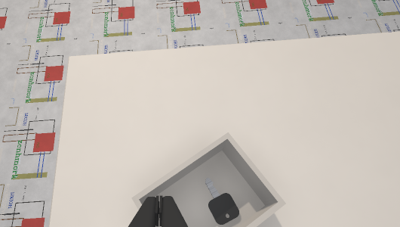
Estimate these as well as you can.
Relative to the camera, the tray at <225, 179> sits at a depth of 265 millimetres.
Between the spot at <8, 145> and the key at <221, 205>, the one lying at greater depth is the spot at <8, 145>.
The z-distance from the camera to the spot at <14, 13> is 1314 millimetres.
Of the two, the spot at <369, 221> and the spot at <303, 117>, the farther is the spot at <303, 117>.
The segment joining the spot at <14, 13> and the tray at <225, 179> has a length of 1600 millimetres.
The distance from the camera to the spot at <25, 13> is 1317 millimetres.
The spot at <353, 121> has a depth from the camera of 304 millimetres.
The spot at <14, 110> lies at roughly 1084 millimetres from the camera.
